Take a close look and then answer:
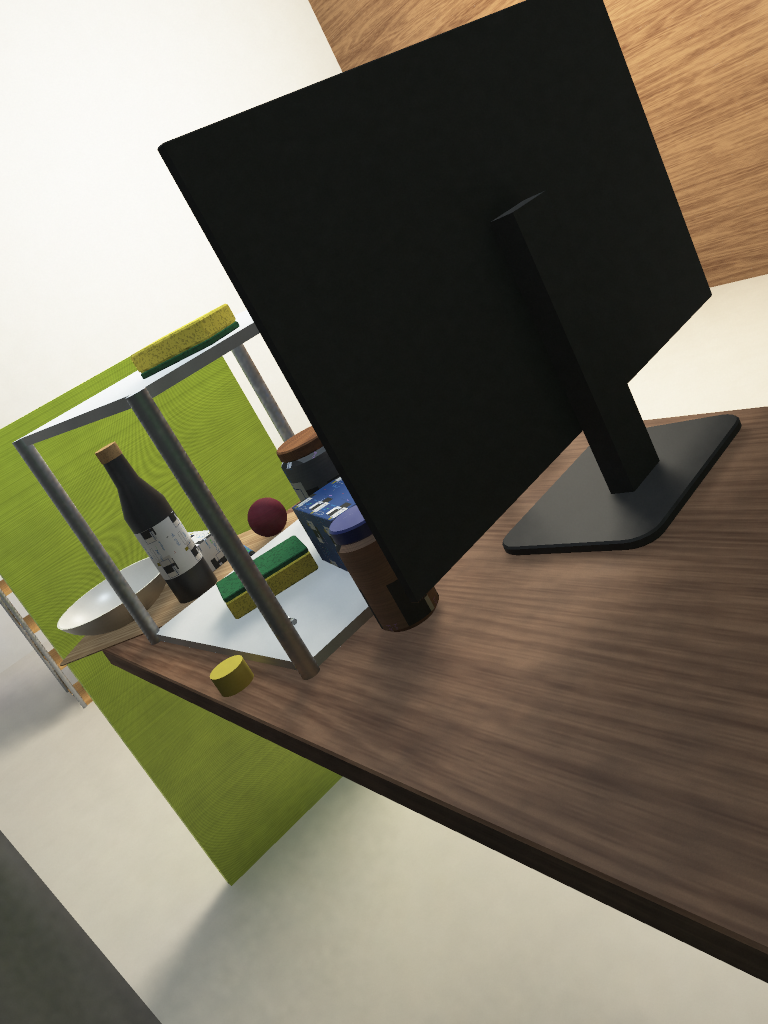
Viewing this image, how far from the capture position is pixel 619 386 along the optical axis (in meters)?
0.771

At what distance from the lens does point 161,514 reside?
1.116 metres

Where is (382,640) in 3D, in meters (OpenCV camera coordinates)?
(-0.001, 0.118, 0.779)

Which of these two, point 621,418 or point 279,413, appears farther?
point 279,413

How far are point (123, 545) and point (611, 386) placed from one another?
1.007m

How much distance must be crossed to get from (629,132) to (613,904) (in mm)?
738

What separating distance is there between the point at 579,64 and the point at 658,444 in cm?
37.3

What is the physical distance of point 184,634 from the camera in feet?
3.321

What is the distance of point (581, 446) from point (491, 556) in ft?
0.714

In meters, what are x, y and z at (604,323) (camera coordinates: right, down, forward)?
(0.210, -0.180, 0.809)

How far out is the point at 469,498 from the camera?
2.197 ft

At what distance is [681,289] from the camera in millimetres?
908

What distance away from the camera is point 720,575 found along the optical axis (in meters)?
0.612

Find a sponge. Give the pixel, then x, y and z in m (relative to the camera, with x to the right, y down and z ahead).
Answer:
(275, 570), at (-0.124, 0.067, 0.970)

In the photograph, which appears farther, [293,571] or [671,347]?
[671,347]

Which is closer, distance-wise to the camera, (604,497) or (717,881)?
(717,881)

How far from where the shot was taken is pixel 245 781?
163.0 cm

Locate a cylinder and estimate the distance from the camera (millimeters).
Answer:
[231, 676], 824 millimeters

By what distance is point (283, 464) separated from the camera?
1.033m
